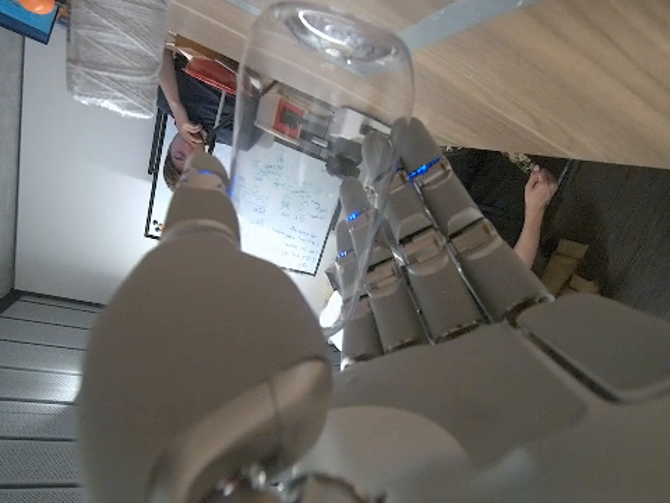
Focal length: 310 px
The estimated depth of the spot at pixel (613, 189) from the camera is 1.34 metres.
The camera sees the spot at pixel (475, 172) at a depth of 1.29 metres.
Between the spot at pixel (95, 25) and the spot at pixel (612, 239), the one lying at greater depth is the spot at pixel (612, 239).
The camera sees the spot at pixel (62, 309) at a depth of 2.01 metres.
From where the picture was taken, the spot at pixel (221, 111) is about 1.41 metres away.
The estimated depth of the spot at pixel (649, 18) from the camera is 0.12 metres.
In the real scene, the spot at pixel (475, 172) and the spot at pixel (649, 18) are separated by 1.28 metres, point to point.
